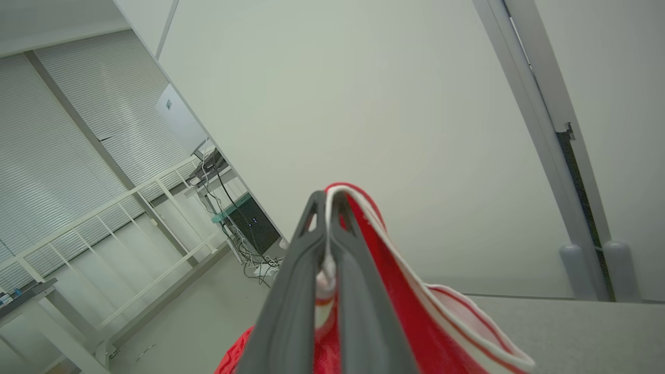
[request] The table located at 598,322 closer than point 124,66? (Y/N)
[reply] Y.
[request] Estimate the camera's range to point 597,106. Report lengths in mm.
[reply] 326
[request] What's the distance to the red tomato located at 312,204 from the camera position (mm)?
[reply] Not in view.
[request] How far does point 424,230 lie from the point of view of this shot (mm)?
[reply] 698
